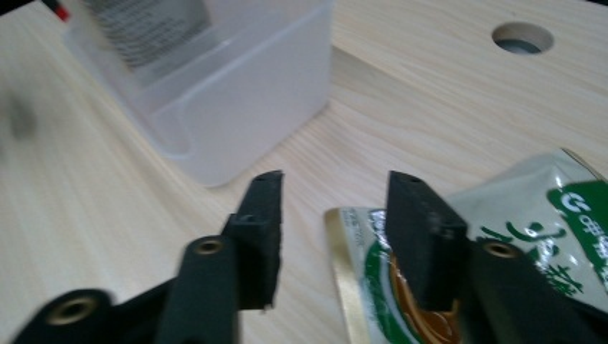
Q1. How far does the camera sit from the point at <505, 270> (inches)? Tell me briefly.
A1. Approximately 2.4 in.

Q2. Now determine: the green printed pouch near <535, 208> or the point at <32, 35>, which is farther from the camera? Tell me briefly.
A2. Looks like the point at <32, 35>.

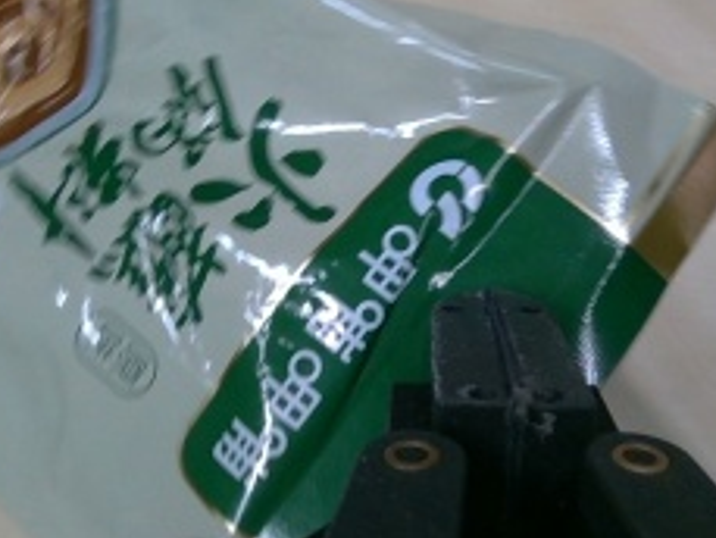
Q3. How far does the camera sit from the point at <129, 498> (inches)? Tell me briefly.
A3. Approximately 4.9 in.

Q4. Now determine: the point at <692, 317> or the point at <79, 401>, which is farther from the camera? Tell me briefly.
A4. Looks like the point at <79, 401>.

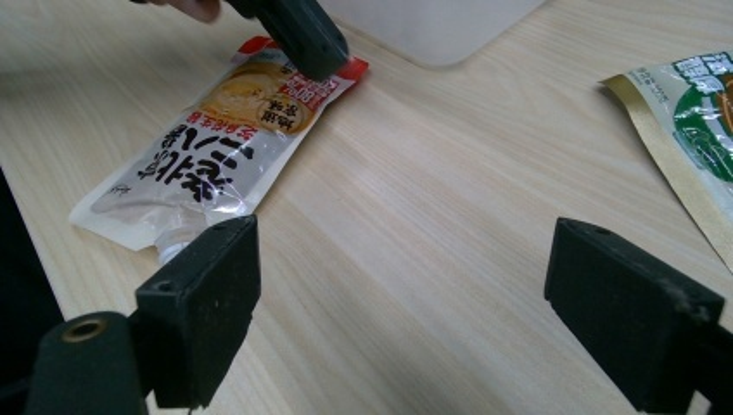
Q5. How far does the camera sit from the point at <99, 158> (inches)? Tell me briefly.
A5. Approximately 8.8 in.

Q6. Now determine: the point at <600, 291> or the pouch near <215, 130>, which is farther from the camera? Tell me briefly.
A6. Looks like the pouch near <215, 130>.

